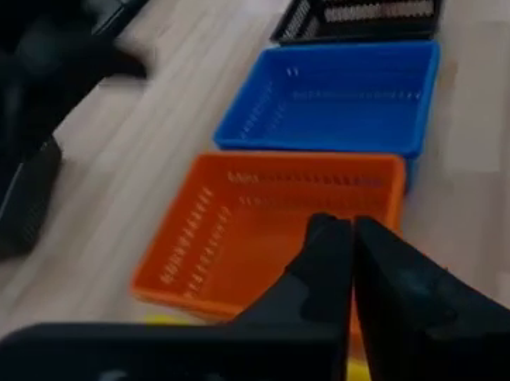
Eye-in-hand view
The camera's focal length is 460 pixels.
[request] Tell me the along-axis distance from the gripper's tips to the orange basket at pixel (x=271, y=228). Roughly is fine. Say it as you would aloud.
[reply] Eight inches
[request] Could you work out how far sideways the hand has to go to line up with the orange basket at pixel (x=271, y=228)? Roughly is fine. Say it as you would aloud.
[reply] Left by two inches
